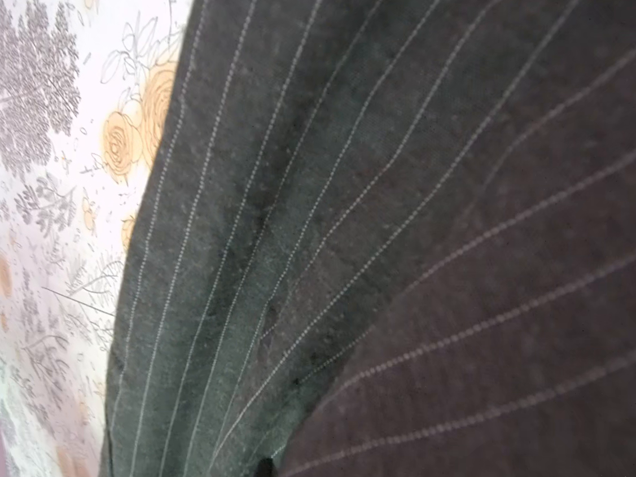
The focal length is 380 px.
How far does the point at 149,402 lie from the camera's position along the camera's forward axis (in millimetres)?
138

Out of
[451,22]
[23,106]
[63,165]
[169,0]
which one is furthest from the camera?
[23,106]

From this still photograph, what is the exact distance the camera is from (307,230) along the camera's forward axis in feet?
0.354

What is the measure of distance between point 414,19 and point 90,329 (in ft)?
0.743

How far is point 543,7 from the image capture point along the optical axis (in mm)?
73

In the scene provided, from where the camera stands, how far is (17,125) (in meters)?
0.243

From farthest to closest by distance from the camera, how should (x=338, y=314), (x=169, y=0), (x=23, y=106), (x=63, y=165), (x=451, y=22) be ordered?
(x=23, y=106) → (x=63, y=165) → (x=169, y=0) → (x=338, y=314) → (x=451, y=22)

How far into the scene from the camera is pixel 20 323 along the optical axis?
303mm

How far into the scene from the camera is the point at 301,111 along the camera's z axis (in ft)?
0.320

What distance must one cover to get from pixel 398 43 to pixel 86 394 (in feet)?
0.871

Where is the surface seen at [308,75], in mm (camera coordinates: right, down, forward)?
(-3, -36, 93)

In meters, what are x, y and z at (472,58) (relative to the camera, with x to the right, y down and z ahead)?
(0.029, -0.032, 0.080)

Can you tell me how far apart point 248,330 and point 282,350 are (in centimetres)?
2.0

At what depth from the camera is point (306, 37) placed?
0.089 meters

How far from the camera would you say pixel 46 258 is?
0.245m

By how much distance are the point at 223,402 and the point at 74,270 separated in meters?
0.147

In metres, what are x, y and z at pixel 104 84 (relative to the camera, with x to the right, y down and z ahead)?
(-0.100, -0.066, 0.171)

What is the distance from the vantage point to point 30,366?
0.985 feet

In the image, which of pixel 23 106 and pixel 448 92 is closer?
pixel 448 92

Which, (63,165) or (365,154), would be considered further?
(63,165)

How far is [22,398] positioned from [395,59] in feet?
1.410

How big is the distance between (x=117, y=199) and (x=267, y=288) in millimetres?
105

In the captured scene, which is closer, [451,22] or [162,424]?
[451,22]
